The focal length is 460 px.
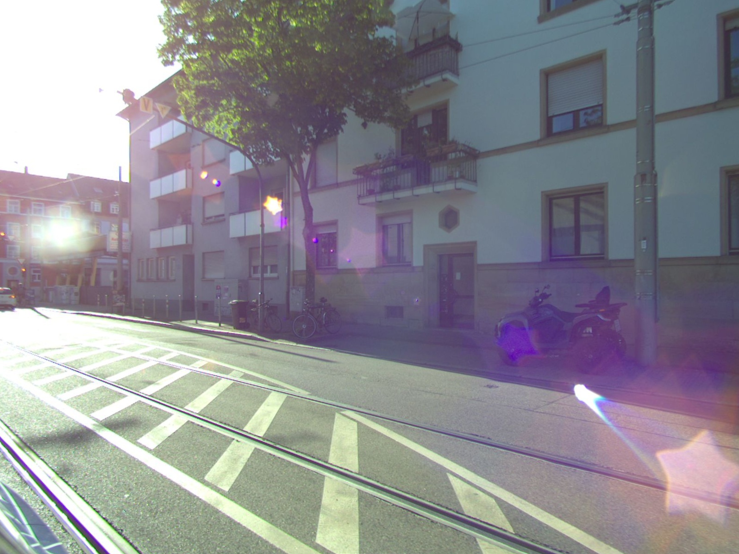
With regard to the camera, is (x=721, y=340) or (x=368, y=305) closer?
(x=721, y=340)

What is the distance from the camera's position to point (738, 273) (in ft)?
29.3

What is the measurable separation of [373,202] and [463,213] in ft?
9.60

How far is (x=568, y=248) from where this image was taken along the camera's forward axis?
11786 mm

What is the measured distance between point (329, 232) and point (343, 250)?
3.99 ft

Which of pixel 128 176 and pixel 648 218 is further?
pixel 128 176

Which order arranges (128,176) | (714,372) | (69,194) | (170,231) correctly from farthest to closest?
(69,194) → (128,176) → (170,231) → (714,372)

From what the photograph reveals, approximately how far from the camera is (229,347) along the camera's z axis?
12.0 m

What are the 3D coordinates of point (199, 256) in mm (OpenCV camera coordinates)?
(-8703, -1009, 23964)

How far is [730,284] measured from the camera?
901 centimetres

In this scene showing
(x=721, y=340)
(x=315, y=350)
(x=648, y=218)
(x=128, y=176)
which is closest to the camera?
(x=721, y=340)

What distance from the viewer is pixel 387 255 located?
15.6 metres

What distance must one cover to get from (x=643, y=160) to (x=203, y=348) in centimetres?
1066

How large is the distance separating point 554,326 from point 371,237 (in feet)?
26.8

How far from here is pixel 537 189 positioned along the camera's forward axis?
11744 mm

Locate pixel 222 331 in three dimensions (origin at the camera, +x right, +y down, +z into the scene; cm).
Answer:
(-498, 179, 1586)

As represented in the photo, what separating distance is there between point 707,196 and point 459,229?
592cm

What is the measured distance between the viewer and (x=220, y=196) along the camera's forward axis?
22900 mm

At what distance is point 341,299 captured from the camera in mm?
16718

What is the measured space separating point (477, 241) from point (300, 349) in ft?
18.5

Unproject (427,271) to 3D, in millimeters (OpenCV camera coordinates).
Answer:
(1793, -150, 14178)

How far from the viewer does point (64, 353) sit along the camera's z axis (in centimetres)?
1086

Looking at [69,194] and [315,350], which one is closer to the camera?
[315,350]
